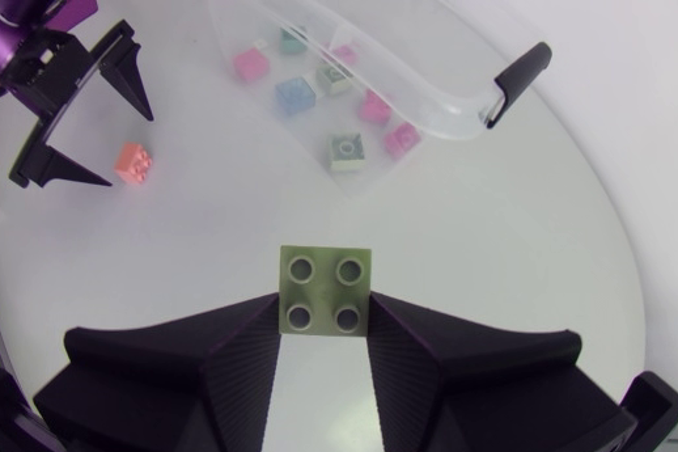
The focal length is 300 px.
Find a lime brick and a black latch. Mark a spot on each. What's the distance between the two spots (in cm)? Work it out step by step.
Lime brick: pixel (327, 288), depth ≈ 9.9 cm
Black latch: pixel (516, 71), depth ≈ 11.9 cm
Difference across the image ≈ 14.2 cm
Depth difference = 11.9 - 9.9 = 2.0 cm
Straight-line distance = √(difference across the image² + depth difference²) = √(14.2² + 2.0²) = 14.3 cm
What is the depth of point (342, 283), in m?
0.097
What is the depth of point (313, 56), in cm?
33.5
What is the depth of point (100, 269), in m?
0.226
